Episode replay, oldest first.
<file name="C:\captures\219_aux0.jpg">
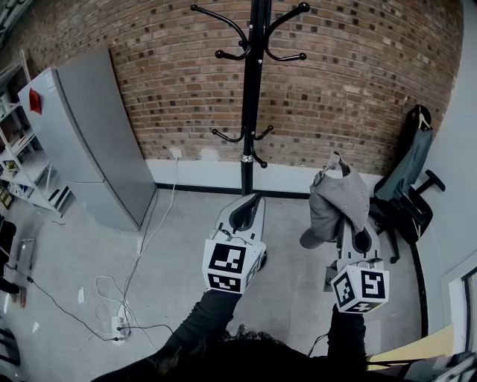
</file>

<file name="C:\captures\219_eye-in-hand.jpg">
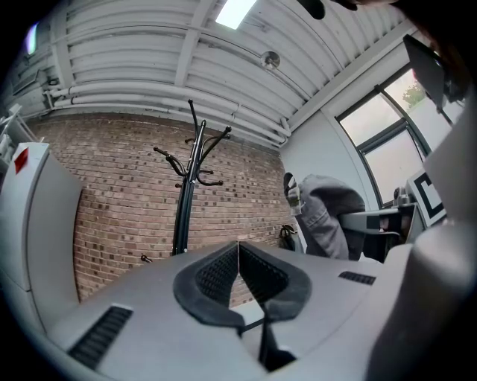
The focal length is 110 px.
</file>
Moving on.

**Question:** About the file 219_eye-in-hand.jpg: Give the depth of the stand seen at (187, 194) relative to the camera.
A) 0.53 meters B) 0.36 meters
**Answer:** B

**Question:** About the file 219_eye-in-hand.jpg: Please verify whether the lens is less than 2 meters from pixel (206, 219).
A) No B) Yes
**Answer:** B

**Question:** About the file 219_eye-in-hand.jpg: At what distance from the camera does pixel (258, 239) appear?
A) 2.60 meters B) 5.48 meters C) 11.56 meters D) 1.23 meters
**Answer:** D

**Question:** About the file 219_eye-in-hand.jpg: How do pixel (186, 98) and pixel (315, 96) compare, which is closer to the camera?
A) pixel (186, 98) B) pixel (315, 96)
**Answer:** A

